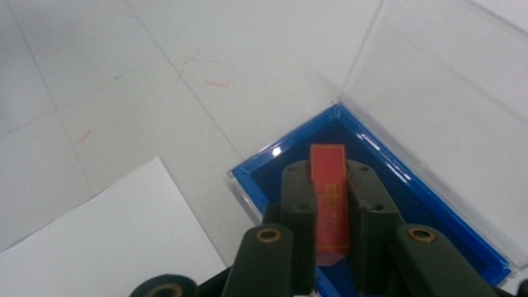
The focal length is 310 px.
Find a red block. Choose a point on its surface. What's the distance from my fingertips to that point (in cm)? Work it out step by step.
Where the fingertips would meet: pixel (322, 187), depth ≈ 11.2 cm
Red block: pixel (331, 202), depth ≈ 9.1 cm
Forward = object depth - fingertip depth = 9.1 - 11.2 = -2.1 cm
Right of the fingertips ≈ 0.1 cm
Down from the fingertips ≈ 0.3 cm
Straight-line distance = √(forward² + right² + down²) = √((-2.1)² + 0.1² + 0.3²) = 2.1 cm
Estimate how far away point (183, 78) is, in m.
0.241
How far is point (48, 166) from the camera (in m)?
0.210
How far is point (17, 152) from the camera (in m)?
0.217
